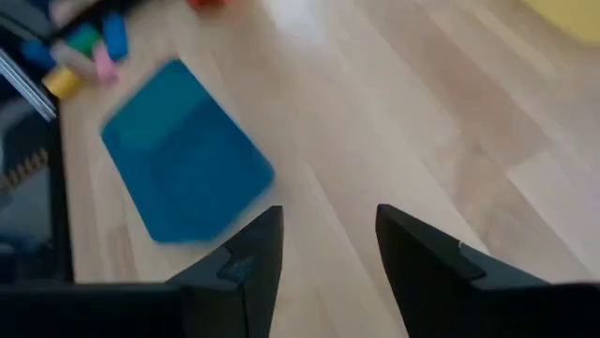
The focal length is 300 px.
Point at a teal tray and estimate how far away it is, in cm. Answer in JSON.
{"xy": [183, 149], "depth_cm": 37.3}
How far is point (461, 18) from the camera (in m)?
0.303
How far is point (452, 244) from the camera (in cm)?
7.3
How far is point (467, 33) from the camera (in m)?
0.296
